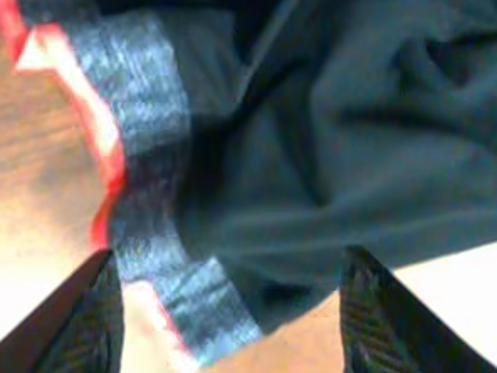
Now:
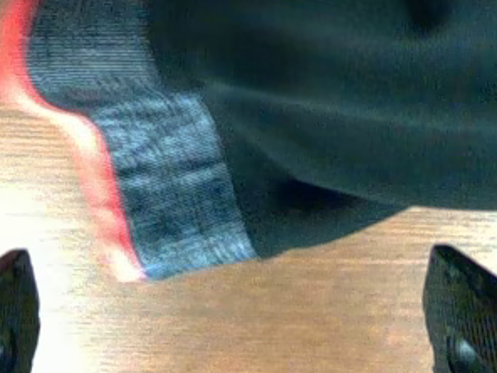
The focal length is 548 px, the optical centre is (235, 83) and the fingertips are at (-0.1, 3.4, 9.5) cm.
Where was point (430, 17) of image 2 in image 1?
[325, 198]
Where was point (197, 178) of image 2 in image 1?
[216, 296]
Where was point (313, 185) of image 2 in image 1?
[286, 283]
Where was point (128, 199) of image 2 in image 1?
[178, 321]
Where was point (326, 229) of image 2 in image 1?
[300, 307]
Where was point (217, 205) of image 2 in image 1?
[233, 310]
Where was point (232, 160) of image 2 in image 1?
[234, 278]
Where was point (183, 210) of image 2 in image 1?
[214, 319]
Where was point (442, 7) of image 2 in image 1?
[329, 192]
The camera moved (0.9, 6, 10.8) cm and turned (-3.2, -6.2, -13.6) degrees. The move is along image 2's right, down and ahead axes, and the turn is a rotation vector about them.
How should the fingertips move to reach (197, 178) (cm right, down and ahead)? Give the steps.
Match in image 1: (216, 296)
Lens distortion: small
With the camera's turn undone = (216, 296) rotated by (3.2, 6.2, 13.6) degrees = (230, 258)
Disparity in y = 258 - 178 = 80 px
Pixels from centre = 258 - 83 = 175 px
Depth = (focal length * move down - pixels from centre * move ahead) / disparity = (548 * 6 - 175 * 10.8) / 80 = (3288 - 1890) / 80 = 1398 / 80 = 17.5 cm
Right of the camera = (x - centre x) * depth / focal length = (197 - 235) * 17.5 / 548 = -1.2 cm
Down from the camera = (y - centre y) * depth / focal length = (178 - 83) * 17.5 / 548 = 3.0 cm
Offset = (right, down, depth) - fingertips = (-1.2, 3.0, 17.5) - (-0.1, 3.4, 9.5) = (-1.1, -0.4, 8.0) cm
Between the fingers? no
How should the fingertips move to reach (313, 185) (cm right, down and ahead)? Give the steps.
Match in image 1: (286, 283)
Lens distortion: small
With the camera's turn undone = (286, 283) rotated by (3.2, 6.2, 13.6) degrees = (300, 264)
Disparity in y = 264 - 185 = 79 px
Pixels from centre = 264 - 83 = 181 px
Depth = (focal length * move down - pixels from centre * move ahead) / disparity = (548 * 6 - 181 * 10.8) / 79 = (3288 - 1954.8) / 79 = 1333.2 / 79 = 16.9 cm
Right of the camera = (x - centre x) * depth / focal length = (313 - 235) * 16.9 / 548 = 2.4 cm
Down from the camera = (y - centre y) * depth / focal length = (185 - 83) * 16.9 / 548 = 3.1 cm
Offset = (right, down, depth) - fingertips = (2.4, 3.1, 16.9) - (-0.1, 3.4, 9.5) = (2.5, -0.3, 7.4) cm
Between the fingers? no
